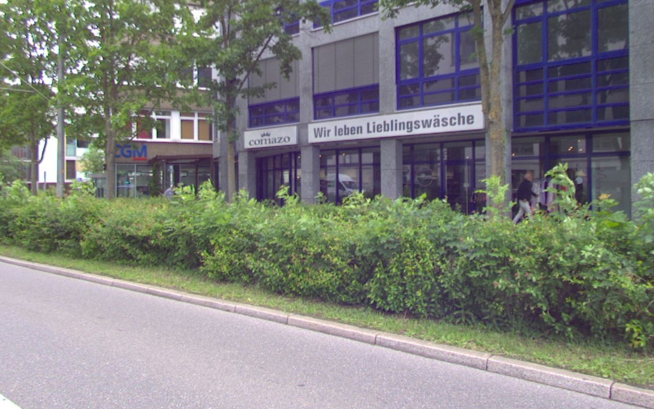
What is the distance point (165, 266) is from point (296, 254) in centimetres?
353

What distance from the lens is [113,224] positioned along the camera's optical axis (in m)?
9.64

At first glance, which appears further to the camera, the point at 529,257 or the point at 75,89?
the point at 75,89

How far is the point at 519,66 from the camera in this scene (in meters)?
15.2

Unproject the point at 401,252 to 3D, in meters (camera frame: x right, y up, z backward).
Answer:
(0.83, -0.51, -5.80)

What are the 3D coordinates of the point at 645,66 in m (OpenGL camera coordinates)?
(7.78, 3.28, -12.64)

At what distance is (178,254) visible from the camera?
8.56 meters

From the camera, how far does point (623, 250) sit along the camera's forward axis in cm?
471

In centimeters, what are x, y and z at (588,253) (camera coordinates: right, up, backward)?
(231, -42, -465)

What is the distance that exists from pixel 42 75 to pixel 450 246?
85.8ft

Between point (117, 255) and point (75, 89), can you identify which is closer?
point (117, 255)

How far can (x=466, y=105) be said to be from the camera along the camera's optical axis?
1562cm

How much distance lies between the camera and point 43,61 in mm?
28572

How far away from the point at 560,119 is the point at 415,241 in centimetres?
1071

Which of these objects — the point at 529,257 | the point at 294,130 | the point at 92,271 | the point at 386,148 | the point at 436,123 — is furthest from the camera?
the point at 294,130

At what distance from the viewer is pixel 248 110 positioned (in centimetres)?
2217

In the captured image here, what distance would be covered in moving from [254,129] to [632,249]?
18.4 metres

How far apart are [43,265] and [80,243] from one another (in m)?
1.00

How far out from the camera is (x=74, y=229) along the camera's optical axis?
1096 cm

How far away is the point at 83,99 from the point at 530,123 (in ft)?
69.0

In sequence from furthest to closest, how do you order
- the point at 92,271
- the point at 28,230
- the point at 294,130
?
the point at 294,130 > the point at 28,230 > the point at 92,271

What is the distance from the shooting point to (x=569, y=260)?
15.0 ft
